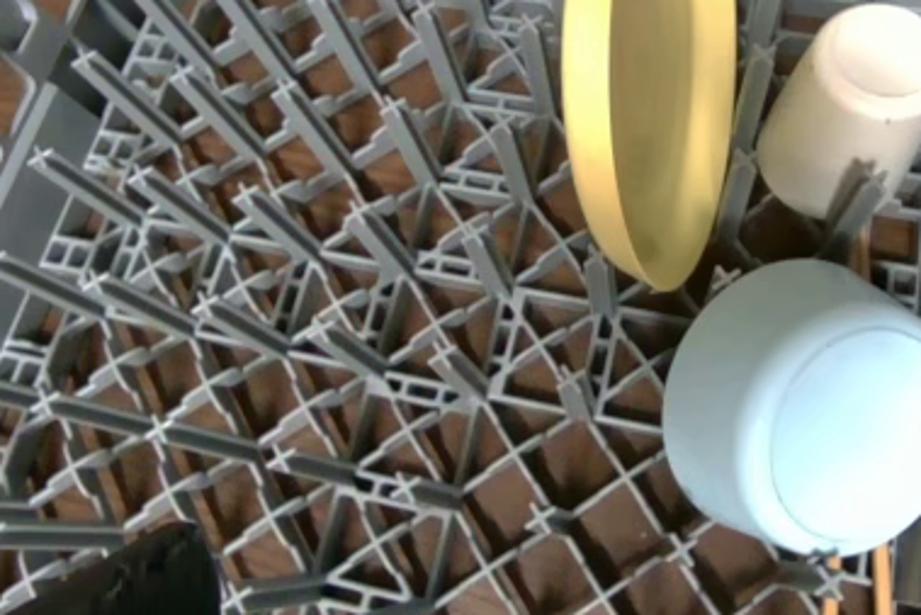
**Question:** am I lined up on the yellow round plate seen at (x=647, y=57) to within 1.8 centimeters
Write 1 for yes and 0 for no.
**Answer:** 0

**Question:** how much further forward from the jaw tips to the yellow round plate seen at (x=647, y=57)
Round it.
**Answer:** Approximately 28 centimeters

